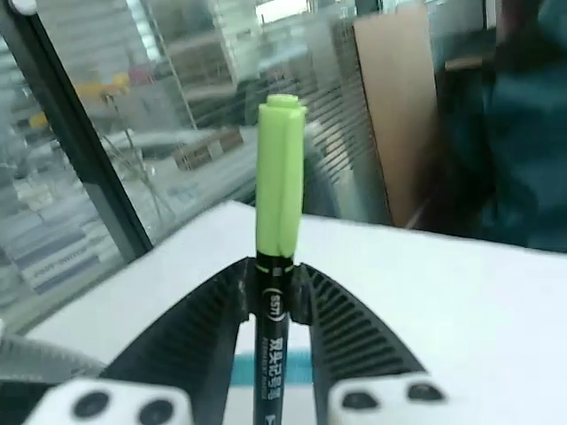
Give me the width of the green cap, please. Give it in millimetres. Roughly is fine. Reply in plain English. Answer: 13 mm or so.
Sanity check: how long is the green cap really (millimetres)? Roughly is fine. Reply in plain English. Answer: Roughly 49 mm at its longest.
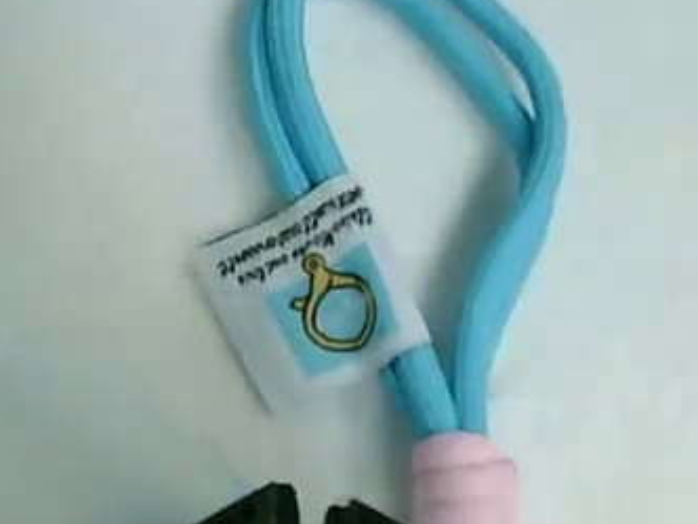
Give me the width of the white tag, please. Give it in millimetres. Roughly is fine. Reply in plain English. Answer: 30 mm or so.
